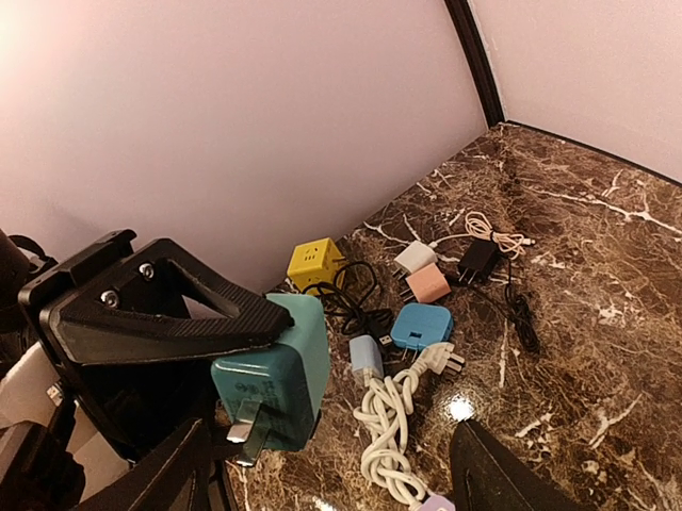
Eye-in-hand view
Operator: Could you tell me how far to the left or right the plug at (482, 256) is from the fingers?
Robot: 18.0 cm right.
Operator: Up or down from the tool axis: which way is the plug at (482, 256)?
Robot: Down.
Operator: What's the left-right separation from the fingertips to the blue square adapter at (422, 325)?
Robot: 10.2 cm right.
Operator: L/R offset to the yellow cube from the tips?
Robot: 2.2 cm left.
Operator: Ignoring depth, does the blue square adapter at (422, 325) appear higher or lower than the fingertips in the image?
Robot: Higher.
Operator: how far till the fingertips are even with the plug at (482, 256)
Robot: About 31.2 cm.
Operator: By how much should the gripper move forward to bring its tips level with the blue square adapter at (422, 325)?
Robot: About 26.7 cm.
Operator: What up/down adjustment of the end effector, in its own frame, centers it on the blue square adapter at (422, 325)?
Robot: 15.6 cm down.
